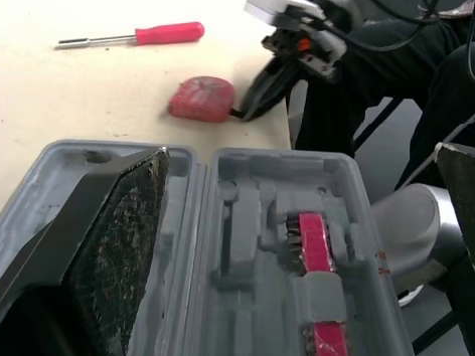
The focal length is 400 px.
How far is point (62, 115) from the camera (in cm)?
37.1
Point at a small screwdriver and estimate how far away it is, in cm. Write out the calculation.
Pixel: (188, 31)
Edge pixels: (58, 44), (203, 31)
Apparent size = √((203 - 58)² + (44 - 31)²) = 146 px
Actual size ≈ 17.5 cm
Distance = focal length × actual size / apparent size = 400 × 17.5 / 146 = 47.9 cm
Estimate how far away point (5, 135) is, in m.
0.341
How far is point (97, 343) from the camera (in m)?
0.062
